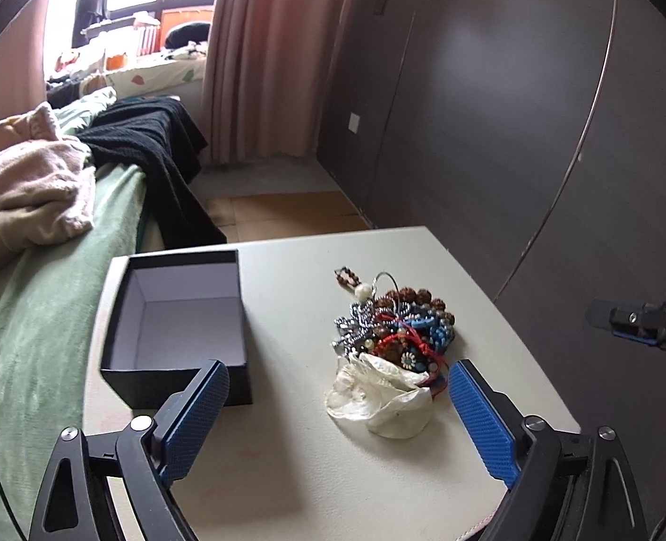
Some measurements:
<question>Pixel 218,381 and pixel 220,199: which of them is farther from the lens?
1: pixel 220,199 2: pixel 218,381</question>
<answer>1</answer>
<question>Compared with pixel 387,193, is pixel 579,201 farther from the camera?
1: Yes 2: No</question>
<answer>2</answer>
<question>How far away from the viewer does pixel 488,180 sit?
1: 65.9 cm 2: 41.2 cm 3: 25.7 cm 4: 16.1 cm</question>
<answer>1</answer>
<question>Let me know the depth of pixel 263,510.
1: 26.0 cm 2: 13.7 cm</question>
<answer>2</answer>
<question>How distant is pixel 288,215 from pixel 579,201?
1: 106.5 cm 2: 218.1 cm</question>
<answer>1</answer>
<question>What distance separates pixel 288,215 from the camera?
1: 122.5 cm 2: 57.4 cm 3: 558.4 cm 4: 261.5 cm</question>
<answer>1</answer>
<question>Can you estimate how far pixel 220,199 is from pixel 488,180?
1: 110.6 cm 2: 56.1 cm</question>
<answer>1</answer>
